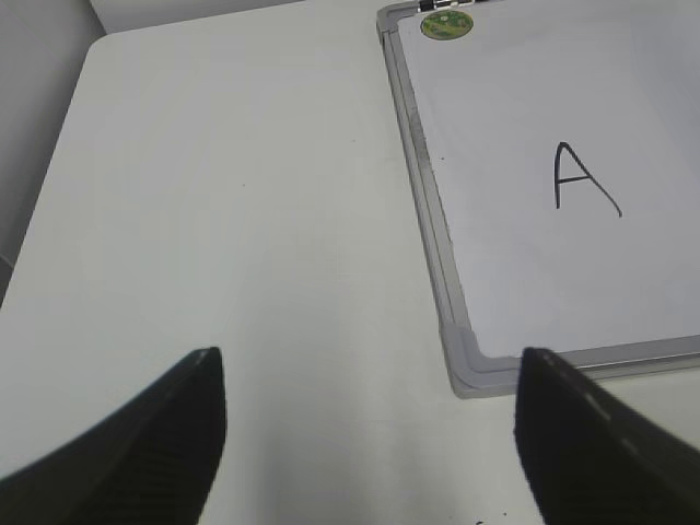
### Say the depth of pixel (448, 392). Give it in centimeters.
35.4 cm from the camera.

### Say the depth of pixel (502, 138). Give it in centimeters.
47.4 cm from the camera.

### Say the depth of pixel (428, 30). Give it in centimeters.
57.7 cm from the camera.

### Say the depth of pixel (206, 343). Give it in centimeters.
39.5 cm from the camera.

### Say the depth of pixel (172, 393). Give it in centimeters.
9.5 cm from the camera.

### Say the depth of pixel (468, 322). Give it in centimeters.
37.6 cm from the camera.

